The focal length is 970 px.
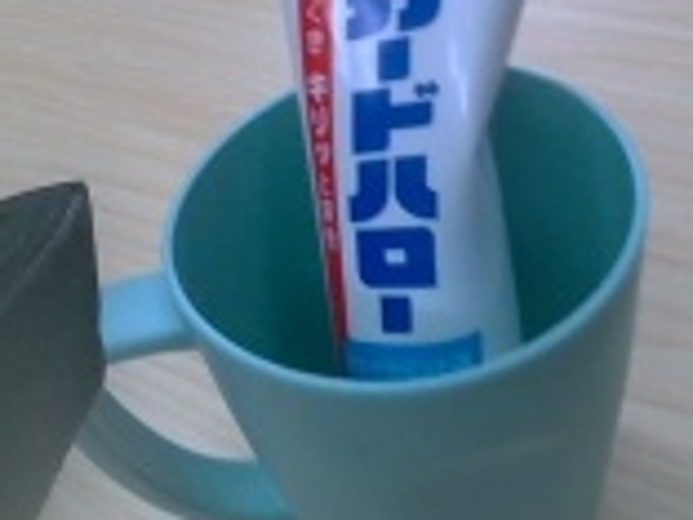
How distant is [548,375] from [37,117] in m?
0.29

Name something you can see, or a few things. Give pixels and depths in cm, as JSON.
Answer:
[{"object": "mug", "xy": [442, 482], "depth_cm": 16.9}]

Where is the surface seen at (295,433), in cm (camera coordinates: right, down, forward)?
(-0.8, 2.9, 16.6)

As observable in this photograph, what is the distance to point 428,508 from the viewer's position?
0.581 feet

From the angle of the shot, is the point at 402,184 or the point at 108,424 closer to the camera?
the point at 402,184

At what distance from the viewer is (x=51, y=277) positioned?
0.09m

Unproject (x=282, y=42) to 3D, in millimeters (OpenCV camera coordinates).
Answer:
(-27, -92, 401)

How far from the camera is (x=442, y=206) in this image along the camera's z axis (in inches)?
6.70

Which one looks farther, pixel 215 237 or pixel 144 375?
pixel 144 375

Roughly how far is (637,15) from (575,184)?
0.20m

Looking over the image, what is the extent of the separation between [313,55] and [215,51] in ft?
0.80

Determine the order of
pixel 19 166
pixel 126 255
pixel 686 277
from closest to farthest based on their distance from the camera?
pixel 686 277 < pixel 126 255 < pixel 19 166

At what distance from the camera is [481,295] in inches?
6.98

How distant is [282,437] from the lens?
17.1 centimetres

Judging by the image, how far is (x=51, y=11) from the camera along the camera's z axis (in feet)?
1.48

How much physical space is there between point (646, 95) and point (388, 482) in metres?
0.22

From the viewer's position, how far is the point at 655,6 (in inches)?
14.75

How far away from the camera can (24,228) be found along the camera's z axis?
8.8cm
